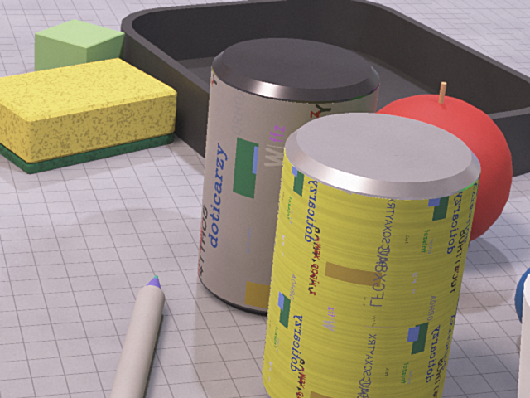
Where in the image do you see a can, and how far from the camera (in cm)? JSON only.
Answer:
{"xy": [368, 258], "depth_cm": 45.0}

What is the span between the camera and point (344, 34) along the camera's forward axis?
914 millimetres

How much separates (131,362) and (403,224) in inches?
5.09

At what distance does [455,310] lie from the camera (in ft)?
1.595

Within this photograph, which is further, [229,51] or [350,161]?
[229,51]

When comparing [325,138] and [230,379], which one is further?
[230,379]

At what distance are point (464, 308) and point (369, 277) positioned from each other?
149mm

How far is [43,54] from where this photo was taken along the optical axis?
30.62 inches

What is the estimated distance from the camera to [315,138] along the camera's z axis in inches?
18.58

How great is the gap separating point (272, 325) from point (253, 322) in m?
0.070

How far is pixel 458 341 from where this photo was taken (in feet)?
1.842

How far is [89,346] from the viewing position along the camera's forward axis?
53.2 cm

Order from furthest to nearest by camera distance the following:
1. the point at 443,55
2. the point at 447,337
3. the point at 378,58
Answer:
the point at 378,58, the point at 443,55, the point at 447,337

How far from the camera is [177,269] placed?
23.61 inches

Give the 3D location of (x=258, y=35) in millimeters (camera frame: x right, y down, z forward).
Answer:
(-4, -116, 888)

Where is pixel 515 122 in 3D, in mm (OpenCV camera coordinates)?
(143, -44, 718)

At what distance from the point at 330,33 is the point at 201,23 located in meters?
0.106

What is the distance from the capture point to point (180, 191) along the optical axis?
2.225 feet
